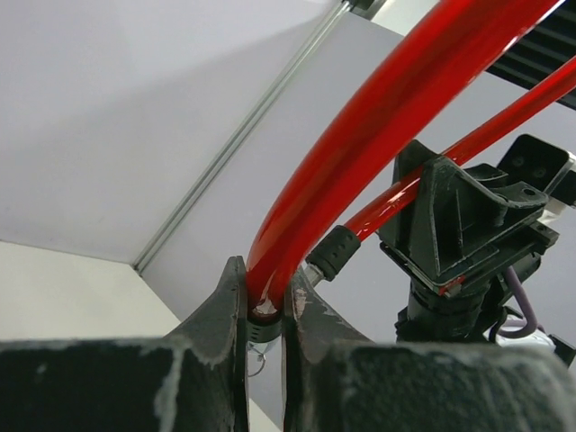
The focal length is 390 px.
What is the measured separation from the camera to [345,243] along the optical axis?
211 millimetres

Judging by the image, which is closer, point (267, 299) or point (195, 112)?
point (267, 299)

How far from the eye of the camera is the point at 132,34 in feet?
2.270

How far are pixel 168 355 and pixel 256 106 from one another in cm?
110.4

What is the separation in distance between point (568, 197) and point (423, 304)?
0.431ft

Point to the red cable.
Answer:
[390, 117]

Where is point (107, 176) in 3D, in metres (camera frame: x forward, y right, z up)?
(0.831, -0.394, 0.085)

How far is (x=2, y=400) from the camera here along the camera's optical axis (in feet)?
0.100

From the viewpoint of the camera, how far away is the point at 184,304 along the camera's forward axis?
3.377 feet

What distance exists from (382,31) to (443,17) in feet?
3.620

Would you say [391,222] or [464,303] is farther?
[464,303]

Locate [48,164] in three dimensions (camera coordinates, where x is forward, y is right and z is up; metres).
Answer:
(0.708, -0.451, 0.097)

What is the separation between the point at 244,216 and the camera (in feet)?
3.396

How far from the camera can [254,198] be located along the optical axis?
3.412 ft

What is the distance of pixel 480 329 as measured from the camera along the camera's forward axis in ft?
1.131

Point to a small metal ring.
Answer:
(255, 360)

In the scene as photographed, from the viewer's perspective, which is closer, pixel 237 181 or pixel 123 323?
pixel 123 323

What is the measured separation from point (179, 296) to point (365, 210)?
3.004 feet

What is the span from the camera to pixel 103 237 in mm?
929
